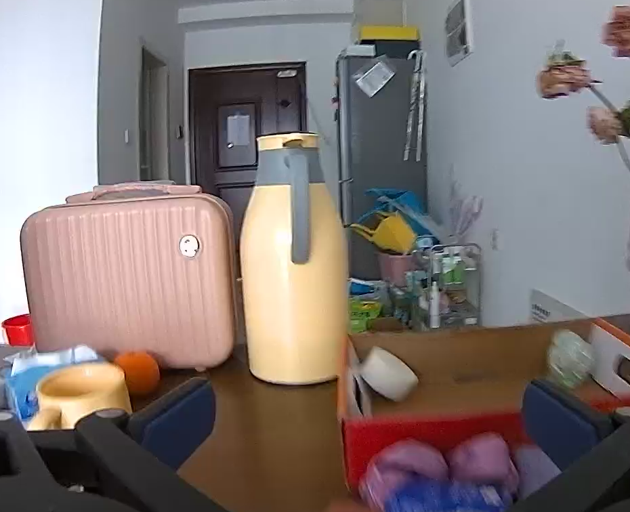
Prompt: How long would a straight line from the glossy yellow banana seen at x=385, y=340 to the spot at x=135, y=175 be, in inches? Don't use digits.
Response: no glossy yellow banana in this image

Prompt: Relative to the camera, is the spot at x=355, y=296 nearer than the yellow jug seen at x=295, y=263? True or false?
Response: false

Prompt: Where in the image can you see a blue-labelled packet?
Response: x=437, y=500

